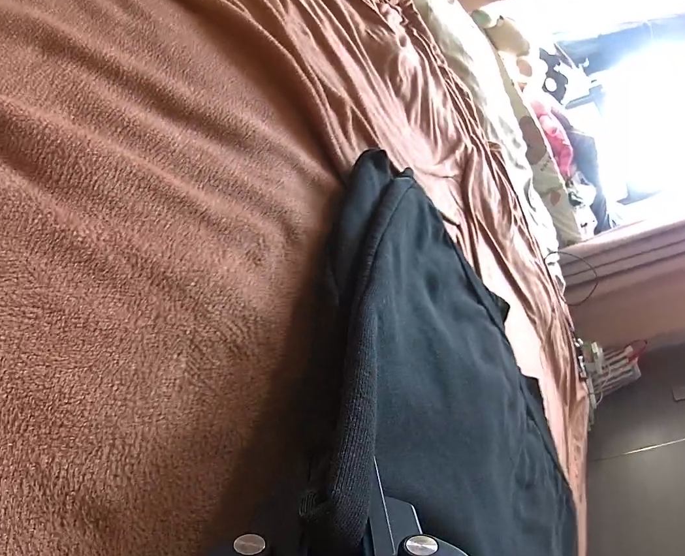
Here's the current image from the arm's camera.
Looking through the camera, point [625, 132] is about 6 ft away.
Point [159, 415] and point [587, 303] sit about 7 ft from each other.
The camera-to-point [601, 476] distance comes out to 5 ft.
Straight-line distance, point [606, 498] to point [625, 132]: 7 ft.
